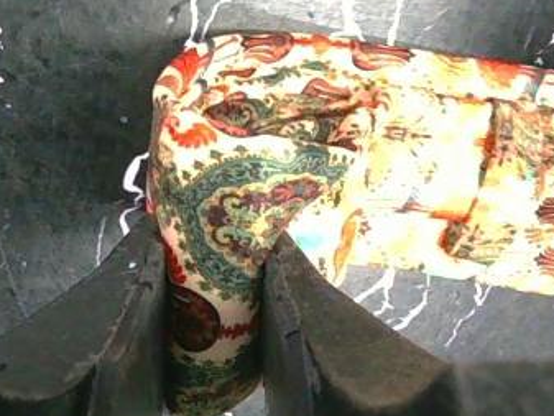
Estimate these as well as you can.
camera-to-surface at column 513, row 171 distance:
7.6 inches
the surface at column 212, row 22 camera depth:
7.1 inches
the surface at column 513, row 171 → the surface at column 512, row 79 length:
1.0 inches
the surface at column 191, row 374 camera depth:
5.1 inches
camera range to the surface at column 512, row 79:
7.6 inches
